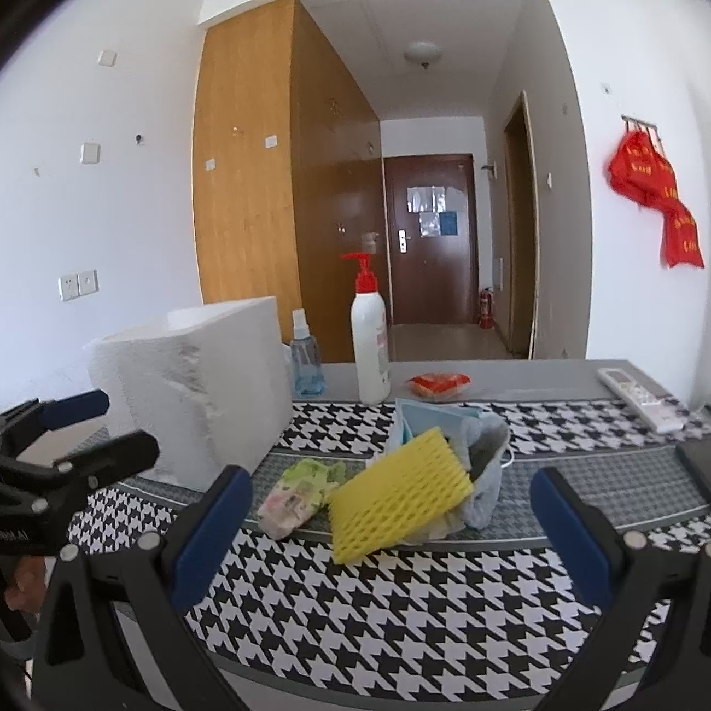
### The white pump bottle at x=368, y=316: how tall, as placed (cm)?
roughly 16.0 cm

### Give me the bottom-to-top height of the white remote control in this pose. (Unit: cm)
roughly 2.2 cm

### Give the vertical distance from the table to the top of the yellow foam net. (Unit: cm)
roughly 6.6 cm

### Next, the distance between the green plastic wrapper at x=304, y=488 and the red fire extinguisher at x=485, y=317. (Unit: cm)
roughly 362.3 cm

